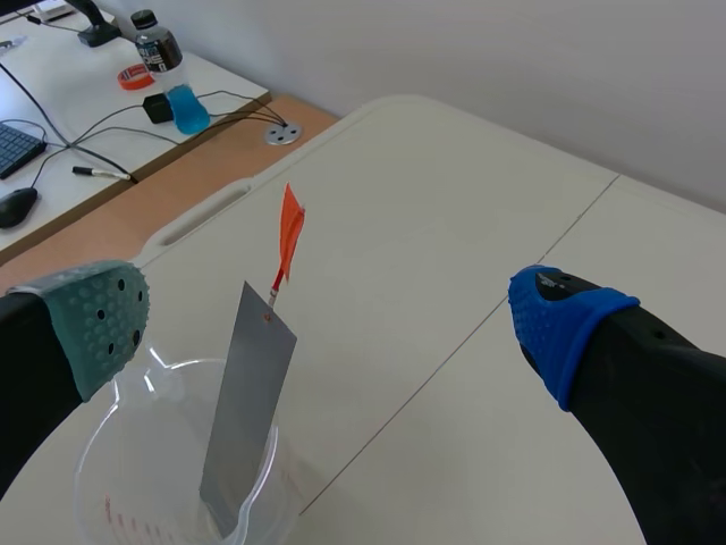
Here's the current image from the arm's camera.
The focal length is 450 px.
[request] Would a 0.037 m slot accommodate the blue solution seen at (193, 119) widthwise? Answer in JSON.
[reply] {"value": false}
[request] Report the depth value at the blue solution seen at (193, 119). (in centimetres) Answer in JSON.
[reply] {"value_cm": 91.1}
